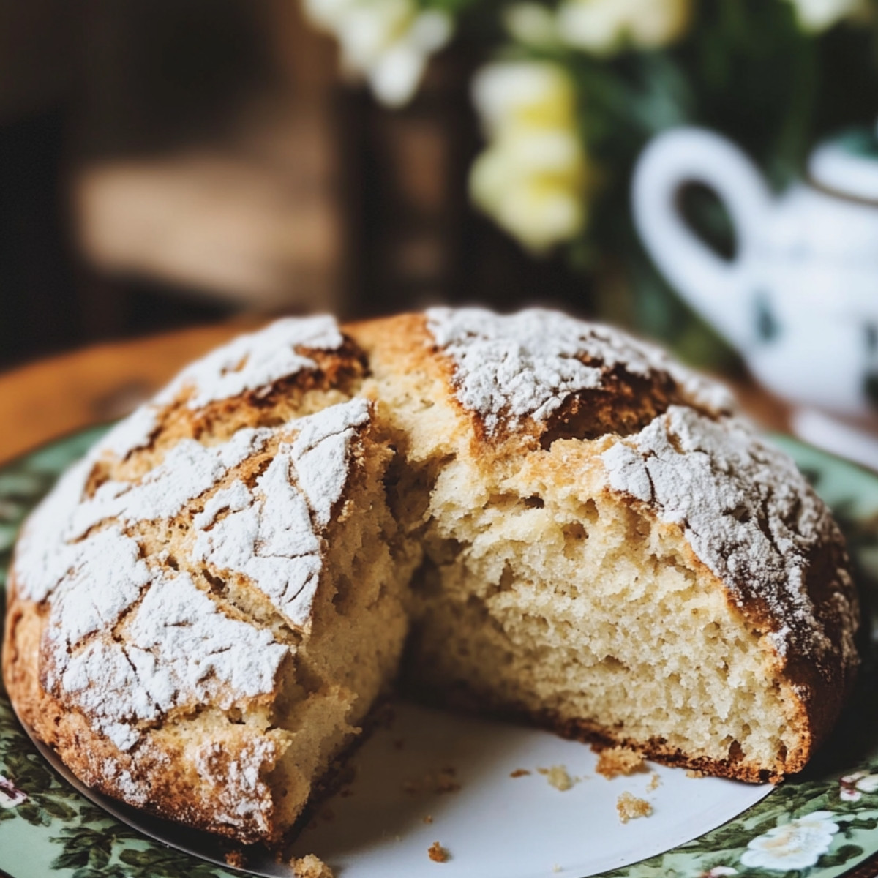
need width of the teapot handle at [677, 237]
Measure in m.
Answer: roughly 0.044m
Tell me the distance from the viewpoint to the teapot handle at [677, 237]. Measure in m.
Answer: 0.545m, roughly.
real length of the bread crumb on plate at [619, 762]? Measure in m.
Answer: Around 0.012m, longest side.
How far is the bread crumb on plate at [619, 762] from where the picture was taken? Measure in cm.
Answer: 40.9cm, roughly.
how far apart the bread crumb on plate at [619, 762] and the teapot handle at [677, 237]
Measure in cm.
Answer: Just about 20.6cm.
